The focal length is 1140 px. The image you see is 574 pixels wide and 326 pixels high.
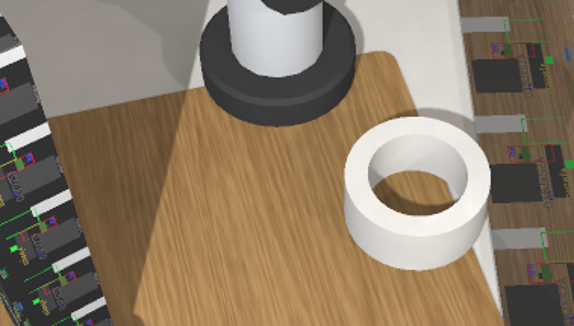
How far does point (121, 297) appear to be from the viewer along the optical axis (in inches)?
33.82

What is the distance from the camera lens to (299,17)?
883 mm

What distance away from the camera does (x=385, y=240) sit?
2.754 ft

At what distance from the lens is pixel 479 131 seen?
2029 millimetres

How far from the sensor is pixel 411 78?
0.977 meters

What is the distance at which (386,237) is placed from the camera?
83.5cm

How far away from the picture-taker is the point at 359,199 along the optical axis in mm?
844

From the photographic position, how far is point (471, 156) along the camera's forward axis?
2.831ft

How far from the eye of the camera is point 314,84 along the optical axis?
3.043 feet
